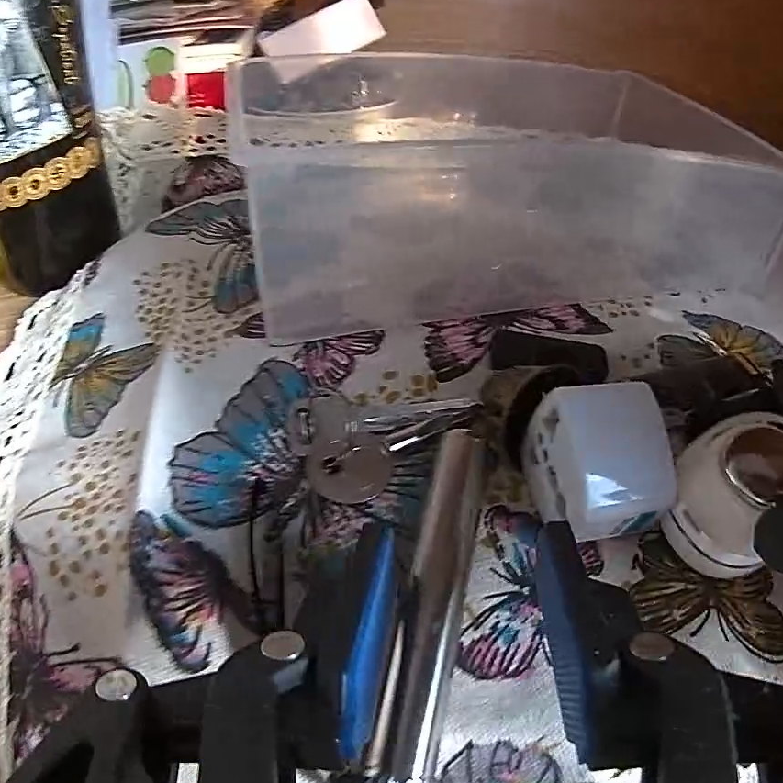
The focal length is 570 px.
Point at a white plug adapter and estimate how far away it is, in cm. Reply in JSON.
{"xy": [599, 460], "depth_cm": 13.5}
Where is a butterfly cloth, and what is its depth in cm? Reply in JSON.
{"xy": [103, 464], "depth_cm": 14.1}
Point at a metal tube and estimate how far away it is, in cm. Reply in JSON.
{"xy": [435, 594], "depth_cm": 12.4}
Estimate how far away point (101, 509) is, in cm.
12.9
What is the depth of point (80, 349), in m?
0.181
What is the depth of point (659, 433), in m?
0.142
